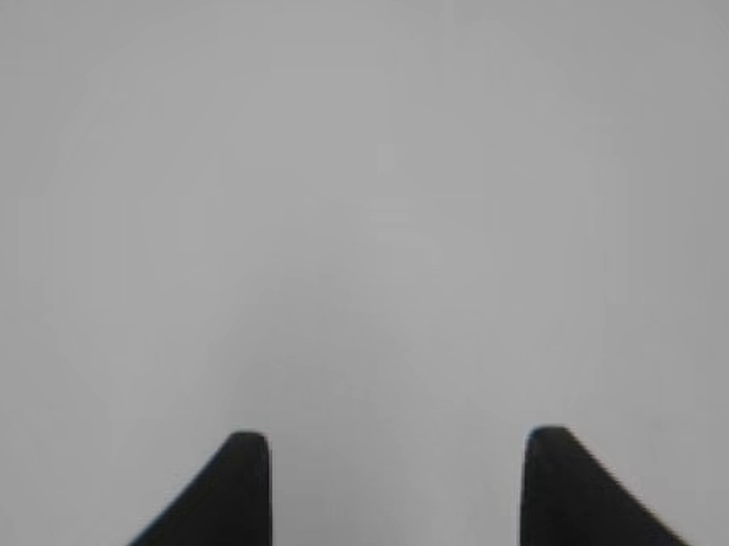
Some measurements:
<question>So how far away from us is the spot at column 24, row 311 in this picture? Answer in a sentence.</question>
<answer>Along the camera's viewing axis, the spot at column 24, row 311 is 18.7 inches out.</answer>
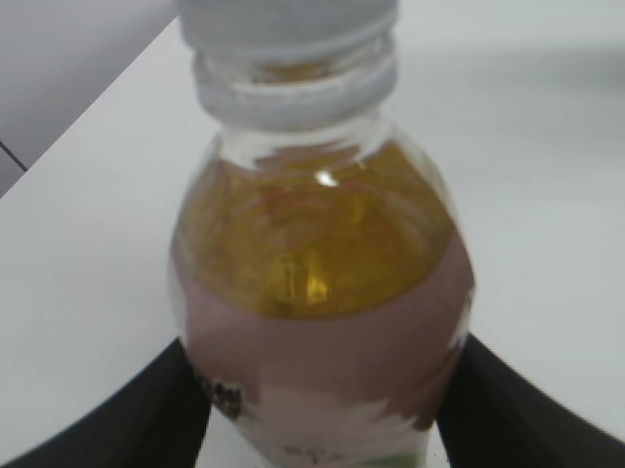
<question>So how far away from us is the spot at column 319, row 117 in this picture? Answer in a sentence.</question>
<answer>Along the camera's viewing axis, the spot at column 319, row 117 is 16.5 inches out.</answer>
